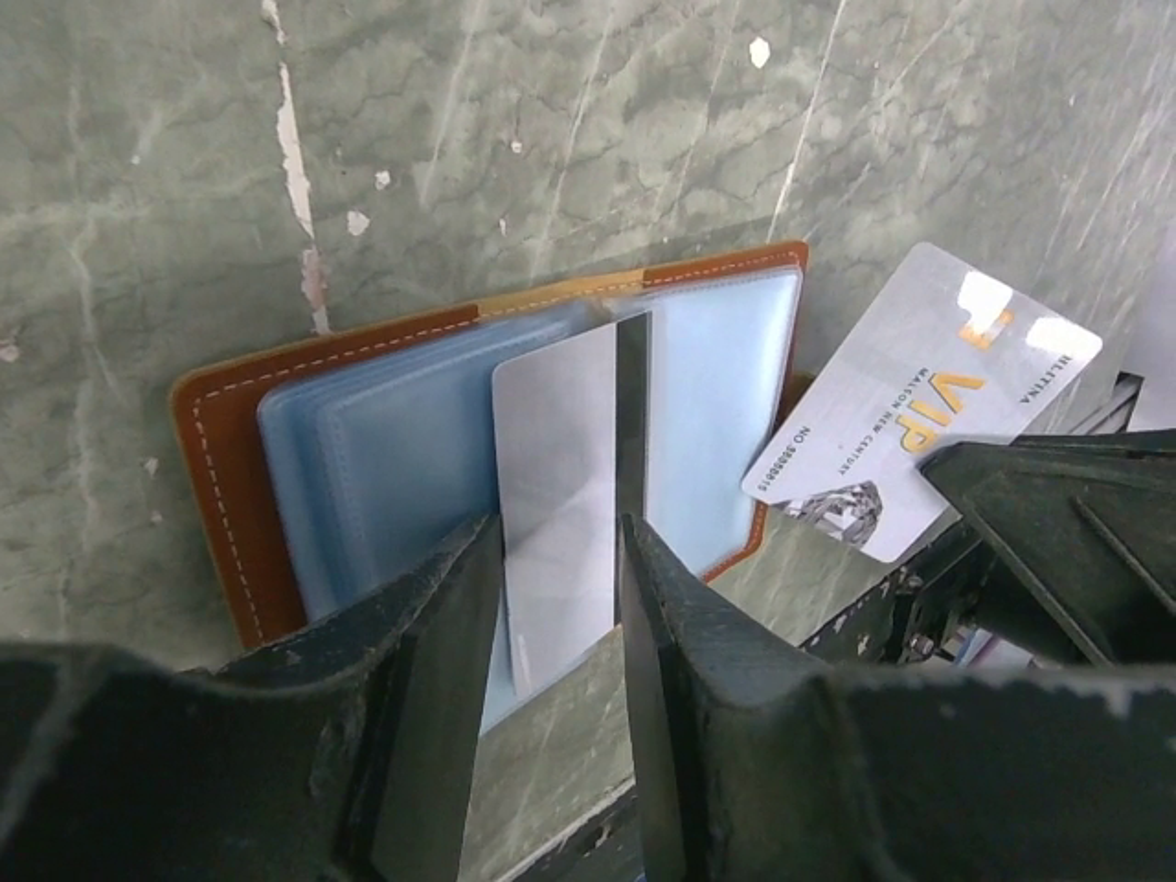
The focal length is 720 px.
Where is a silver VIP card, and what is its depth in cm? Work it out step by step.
Pixel: (919, 395)
Edge pixels: (833, 533), (1012, 291)
Span in pixels = √((1012 − 833)² + (533 − 291)²) = 301 px
True span ≈ 8.3 cm
Depth = focal length × true span / span in pixels = 720 × 8.3 / 301 = 19.9 cm
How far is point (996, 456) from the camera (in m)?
0.190
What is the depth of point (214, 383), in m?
0.115
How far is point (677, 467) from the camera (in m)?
0.190
